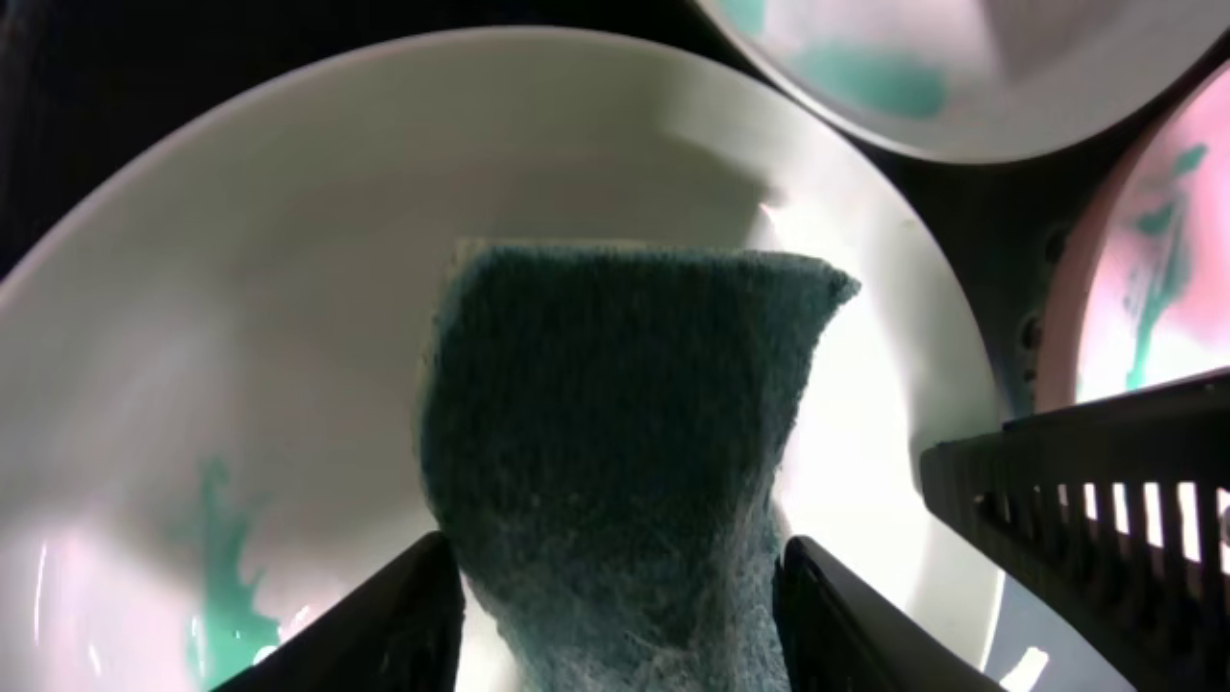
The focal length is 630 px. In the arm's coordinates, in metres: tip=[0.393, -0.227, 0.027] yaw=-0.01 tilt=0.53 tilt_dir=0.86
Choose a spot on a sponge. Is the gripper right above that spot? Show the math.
Sponge: pixel (615, 443)
Going straight down, the gripper lands at: (566, 514)
Error right in the picture ≈ -0.003 m
Error up in the picture ≈ 0.021 m
Picture right, in the arm's axes = (cos(yaw), sin(yaw)) = (cos(-0.01), sin(-0.01)) = (1.000, -0.010)
Picture up, in the arm's axes = (-sin(yaw), cos(yaw)) = (0.010, 1.000)
Move = error right * picture right + error up * picture up = -0.003 * (1.000, -0.010) + 0.021 * (0.010, 1.000) = (-0.003, 0.021) m
Target = tip + move = (0.393, -0.227) + (-0.003, 0.021) = (0.390, -0.206) m
Length of the move = sqrt((-0.003)^2 + 0.021^2) = 0.021 m
Lined up (within 0.02 m)? 0.021 >= 0.02, so no
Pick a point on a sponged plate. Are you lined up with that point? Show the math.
Sponged plate: pixel (250, 346)
Going straight down, the gripper lands at: (566, 514)
Error right in the picture ≈ -0.053 m
Error up in the picture ≈ 0.032 m
Picture right, in the arm's axes = (cos(yaw), sin(yaw)) = (cos(-0.01), sin(-0.01)) = (1.000, -0.010)
Picture up, in the arm's axes = (-sin(yaw), cos(yaw)) = (0.010, 1.000)
Move = error right * picture right + error up * picture up = -0.053 * (1.000, -0.010) + 0.032 * (0.010, 1.000) = (-0.053, 0.033) m
Target = tip + move = (0.393, -0.227) + (-0.053, 0.033) = (0.340, -0.194) m
Length of the move = sqrt((-0.053)^2 + 0.033^2) = 0.062 m
Lined up (within 0.02 m)? 0.062 >= 0.02, so no
